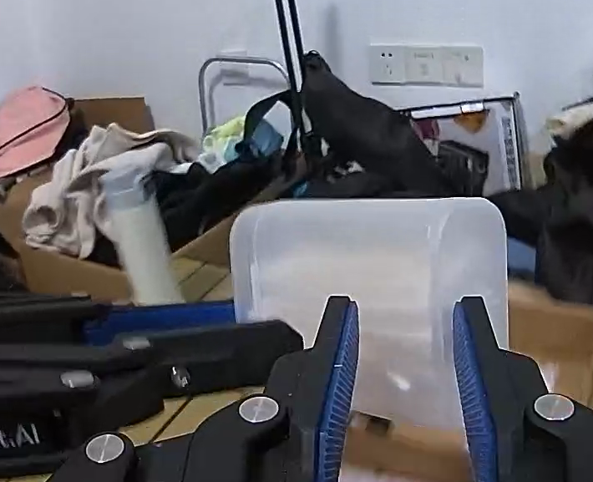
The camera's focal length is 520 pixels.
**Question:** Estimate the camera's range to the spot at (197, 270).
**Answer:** The distance from the camera to the spot at (197, 270) is 81.4 centimetres.

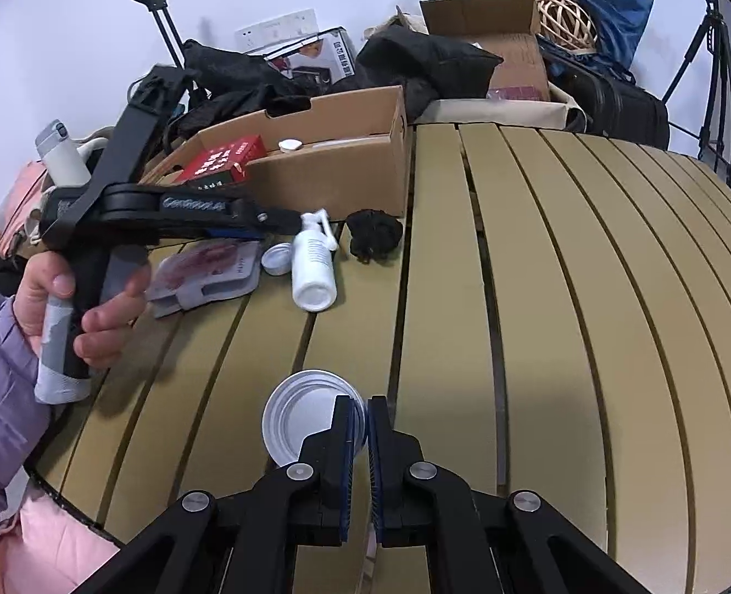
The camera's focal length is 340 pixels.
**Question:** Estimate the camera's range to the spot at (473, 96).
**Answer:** The distance from the camera to the spot at (473, 96) is 41.6 centimetres.

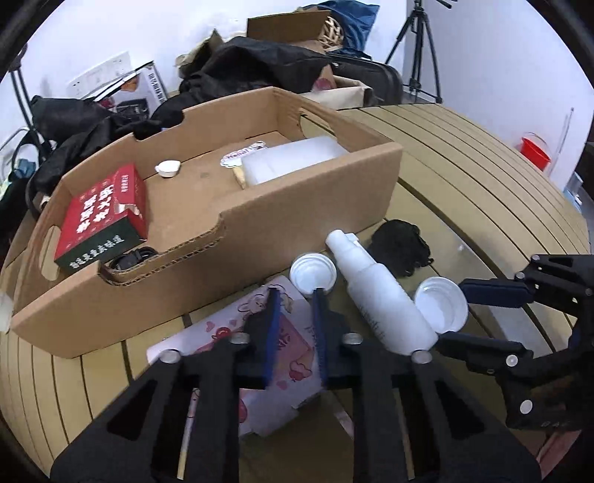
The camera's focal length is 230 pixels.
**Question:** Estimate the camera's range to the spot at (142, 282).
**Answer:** The distance from the camera to the spot at (142, 282) is 9.5 centimetres.

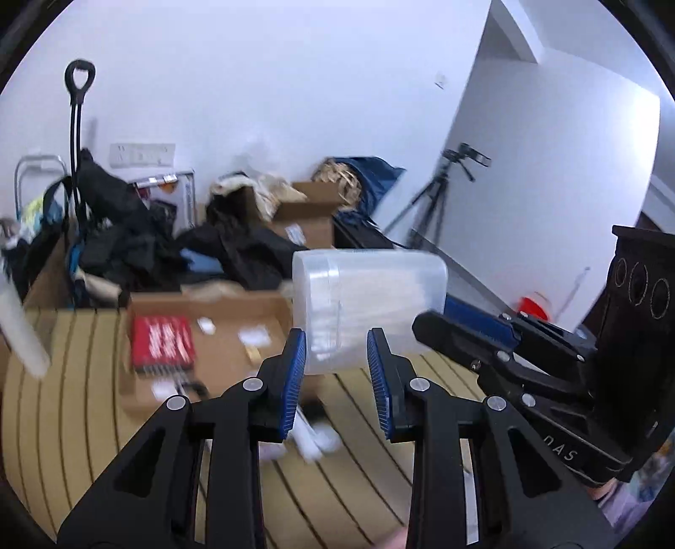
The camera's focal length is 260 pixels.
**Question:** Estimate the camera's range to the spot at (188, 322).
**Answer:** The distance from the camera to the spot at (188, 322) is 42.5 centimetres.

